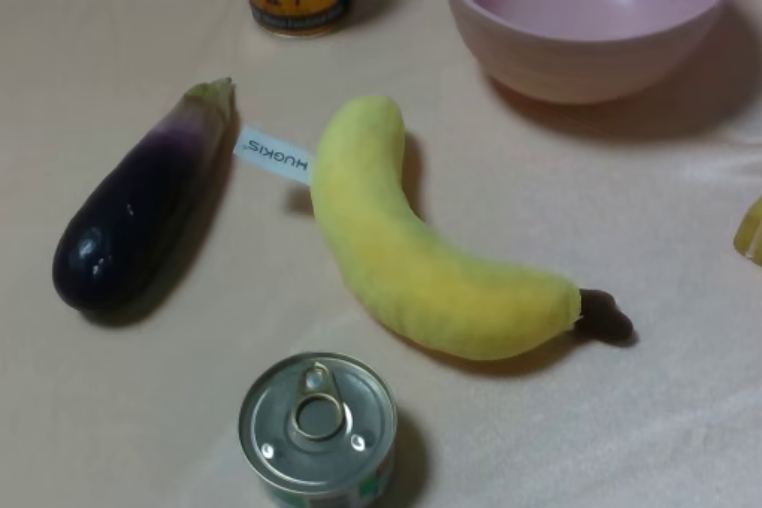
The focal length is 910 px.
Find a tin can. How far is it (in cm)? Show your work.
Location: (318, 417)
Edges: (239, 437), (393, 437)
Span in the image = 393 - 239 = 154 px
Real span ≈ 6.0 cm
Distance from the camera = focal length * real span / span in the image = 910 * 6.0 / 154 = 35.5 cm
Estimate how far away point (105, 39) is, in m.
0.562
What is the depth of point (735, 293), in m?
0.411
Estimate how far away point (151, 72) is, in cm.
54.0
